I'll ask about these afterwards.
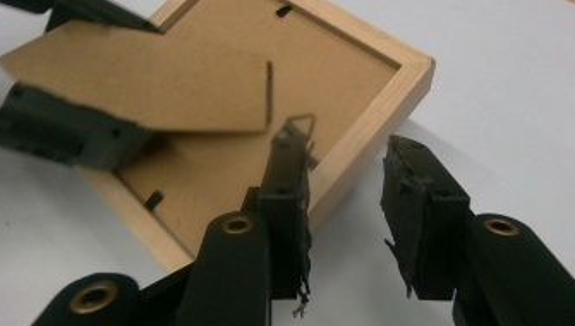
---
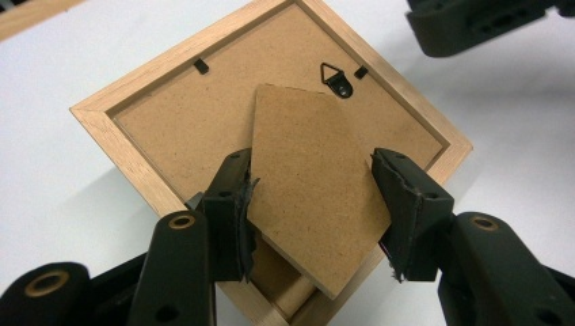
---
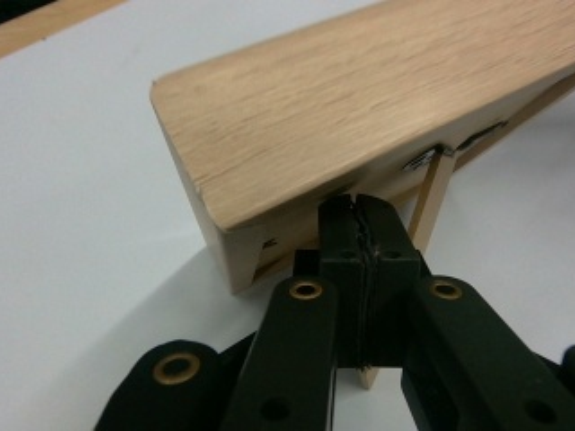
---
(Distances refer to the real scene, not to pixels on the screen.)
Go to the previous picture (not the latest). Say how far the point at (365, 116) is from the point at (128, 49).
Approximately 7.9 in.
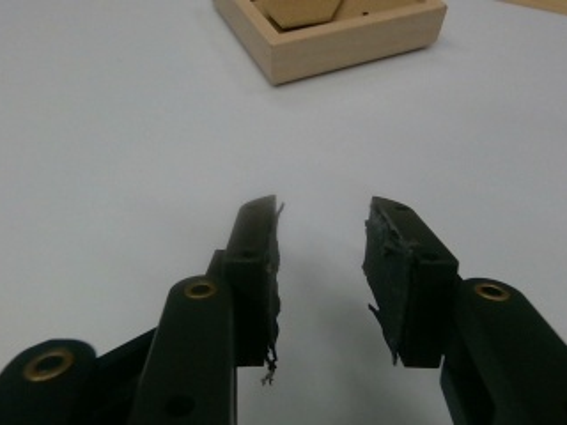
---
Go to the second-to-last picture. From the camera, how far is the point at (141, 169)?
Around 8.6 in.
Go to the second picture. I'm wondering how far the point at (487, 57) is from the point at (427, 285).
Just about 6.4 in.
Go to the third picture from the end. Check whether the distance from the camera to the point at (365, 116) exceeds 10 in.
no
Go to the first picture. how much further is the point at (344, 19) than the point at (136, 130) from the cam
About 1.1 in.
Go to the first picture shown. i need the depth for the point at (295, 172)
3.3 in, roughly.
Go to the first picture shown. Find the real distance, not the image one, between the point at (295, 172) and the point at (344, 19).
3.7 in or so.
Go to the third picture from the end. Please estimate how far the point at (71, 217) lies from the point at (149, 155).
It comes to 3.6 in.
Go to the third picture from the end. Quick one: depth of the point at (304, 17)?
I'd estimate 5.6 in.
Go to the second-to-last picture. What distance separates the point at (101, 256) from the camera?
Depth: 7.4 in.
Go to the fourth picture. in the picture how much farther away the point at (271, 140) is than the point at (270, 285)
I'd say 5.0 in.
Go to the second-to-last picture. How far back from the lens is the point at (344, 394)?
The point at (344, 394) sits about 5.6 in away.
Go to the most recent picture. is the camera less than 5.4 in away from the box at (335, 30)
no
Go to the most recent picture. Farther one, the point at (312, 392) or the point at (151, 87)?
The point at (151, 87).
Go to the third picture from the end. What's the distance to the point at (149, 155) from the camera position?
Roughly 4.1 in.
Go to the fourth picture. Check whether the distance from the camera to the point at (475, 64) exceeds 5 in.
yes
